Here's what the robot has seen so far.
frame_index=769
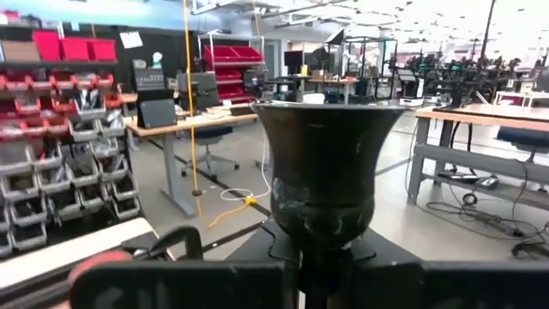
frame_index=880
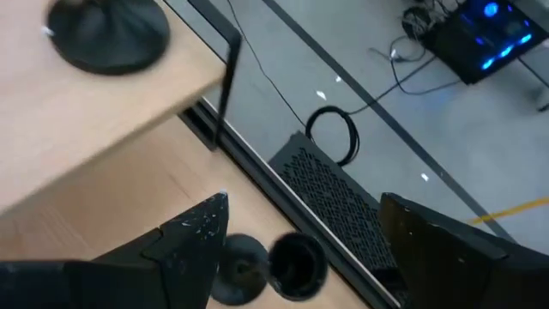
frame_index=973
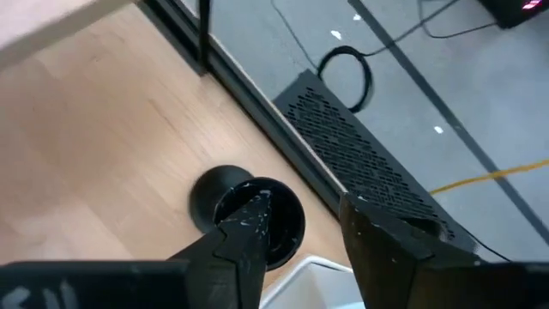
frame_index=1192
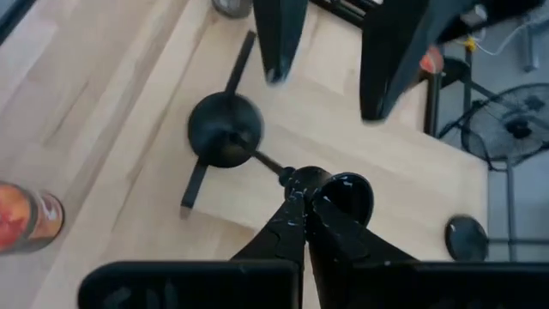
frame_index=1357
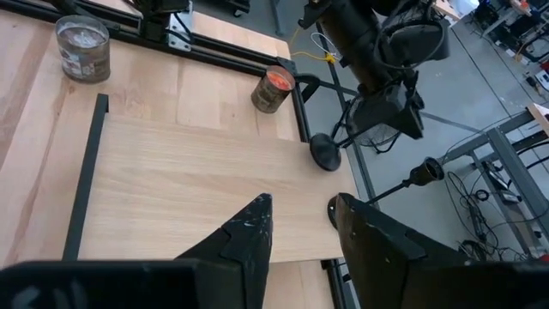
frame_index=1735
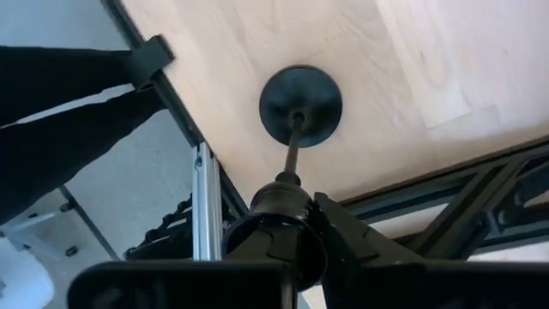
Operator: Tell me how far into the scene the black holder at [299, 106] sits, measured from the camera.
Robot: 0.7 feet.
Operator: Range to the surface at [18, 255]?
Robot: 5.9 feet.
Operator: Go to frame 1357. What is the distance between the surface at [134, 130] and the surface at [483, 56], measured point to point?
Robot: 21.3 feet.
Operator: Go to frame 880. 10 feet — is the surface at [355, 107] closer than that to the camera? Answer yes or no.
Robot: Yes.
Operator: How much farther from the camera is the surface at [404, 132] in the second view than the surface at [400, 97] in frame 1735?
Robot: 4.5 feet.
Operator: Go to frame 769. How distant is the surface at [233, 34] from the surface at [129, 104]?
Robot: 9.7 feet.
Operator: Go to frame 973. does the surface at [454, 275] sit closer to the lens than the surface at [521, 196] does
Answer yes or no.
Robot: Yes.
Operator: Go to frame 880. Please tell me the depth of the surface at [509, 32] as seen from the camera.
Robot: 5.3 feet.
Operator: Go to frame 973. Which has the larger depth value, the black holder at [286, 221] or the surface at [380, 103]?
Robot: The surface at [380, 103].
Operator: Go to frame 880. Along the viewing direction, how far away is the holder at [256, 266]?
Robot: 0.9 feet.
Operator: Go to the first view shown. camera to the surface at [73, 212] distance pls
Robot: 6.2 feet.
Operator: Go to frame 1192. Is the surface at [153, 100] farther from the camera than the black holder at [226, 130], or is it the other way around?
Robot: The surface at [153, 100].
